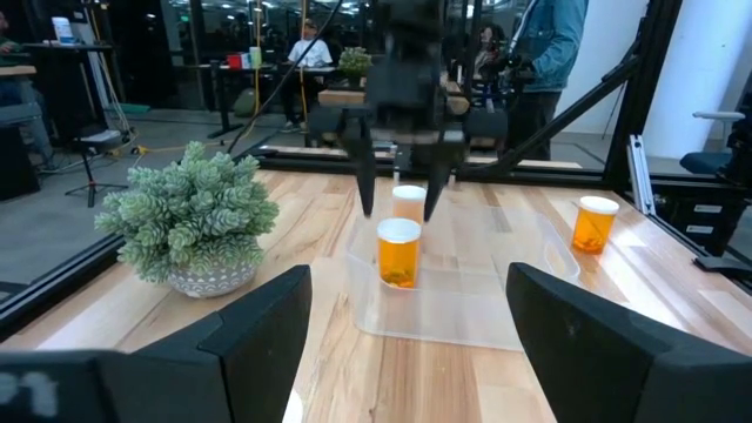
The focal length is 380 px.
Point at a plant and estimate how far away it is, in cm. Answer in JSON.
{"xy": [188, 217], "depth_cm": 33.9}
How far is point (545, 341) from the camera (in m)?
0.09
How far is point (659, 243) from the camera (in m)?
0.54
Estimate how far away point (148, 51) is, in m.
4.06
